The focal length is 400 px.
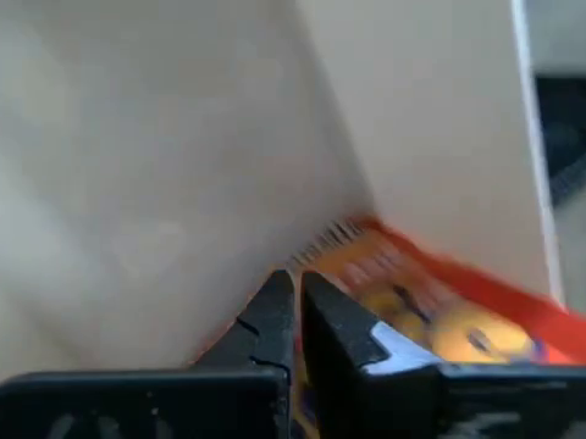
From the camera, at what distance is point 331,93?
0.141 metres

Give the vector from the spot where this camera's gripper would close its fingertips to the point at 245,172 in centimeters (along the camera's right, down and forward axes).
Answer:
(-1.9, -3.5, 2.9)

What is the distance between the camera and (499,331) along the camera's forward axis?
10.3 centimetres

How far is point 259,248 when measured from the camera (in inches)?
6.03

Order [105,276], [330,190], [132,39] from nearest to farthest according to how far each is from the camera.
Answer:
[132,39] → [105,276] → [330,190]

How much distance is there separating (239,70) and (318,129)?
0.114 ft

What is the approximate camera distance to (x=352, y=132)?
0.147 meters

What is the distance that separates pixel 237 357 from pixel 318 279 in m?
0.041

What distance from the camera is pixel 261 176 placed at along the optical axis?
0.465 feet

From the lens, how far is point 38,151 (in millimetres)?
113

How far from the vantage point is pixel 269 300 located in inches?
3.31

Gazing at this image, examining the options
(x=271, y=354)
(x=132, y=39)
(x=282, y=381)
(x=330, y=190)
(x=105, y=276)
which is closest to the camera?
(x=282, y=381)

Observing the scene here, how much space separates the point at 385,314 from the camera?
114mm

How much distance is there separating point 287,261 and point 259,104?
61 millimetres

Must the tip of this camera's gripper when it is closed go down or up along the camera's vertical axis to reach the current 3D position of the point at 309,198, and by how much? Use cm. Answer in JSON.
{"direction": "up", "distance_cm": 2.7}

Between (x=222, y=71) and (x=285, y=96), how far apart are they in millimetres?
23

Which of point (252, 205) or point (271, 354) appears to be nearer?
point (271, 354)

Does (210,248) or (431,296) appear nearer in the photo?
(431,296)

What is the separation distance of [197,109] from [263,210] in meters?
0.044

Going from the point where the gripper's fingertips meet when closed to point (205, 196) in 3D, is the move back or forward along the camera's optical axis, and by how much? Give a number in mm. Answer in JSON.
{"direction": "forward", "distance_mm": 27}

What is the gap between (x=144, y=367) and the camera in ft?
0.503

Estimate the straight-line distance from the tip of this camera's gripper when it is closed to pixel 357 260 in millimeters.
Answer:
36

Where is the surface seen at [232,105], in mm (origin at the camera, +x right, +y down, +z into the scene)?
(-20, -38, 130)

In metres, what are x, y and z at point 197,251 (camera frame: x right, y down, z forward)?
(-0.035, 0.012, 0.144)

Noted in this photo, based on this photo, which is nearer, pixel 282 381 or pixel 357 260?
pixel 282 381

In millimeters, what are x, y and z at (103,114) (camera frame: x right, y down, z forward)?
(-58, -32, 116)

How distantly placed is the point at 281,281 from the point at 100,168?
0.228 feet
